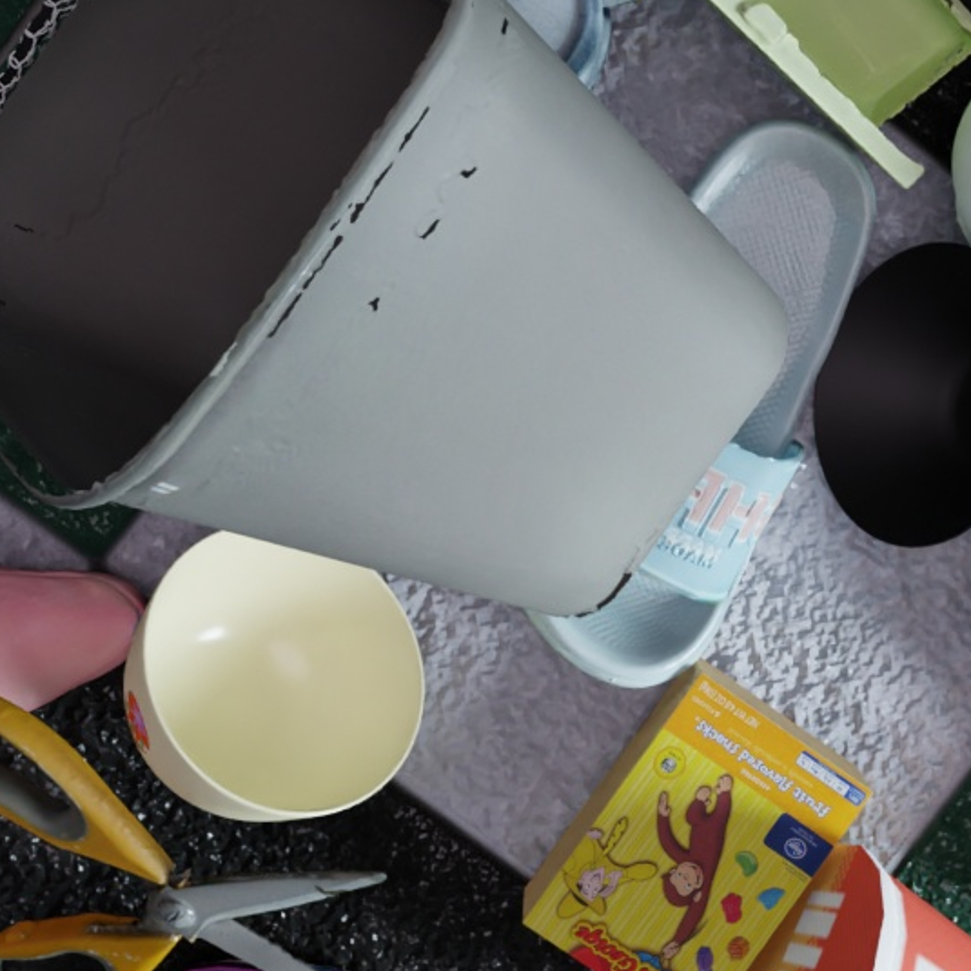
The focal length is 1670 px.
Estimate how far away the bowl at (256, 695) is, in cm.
66.4
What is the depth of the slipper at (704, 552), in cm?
67.9
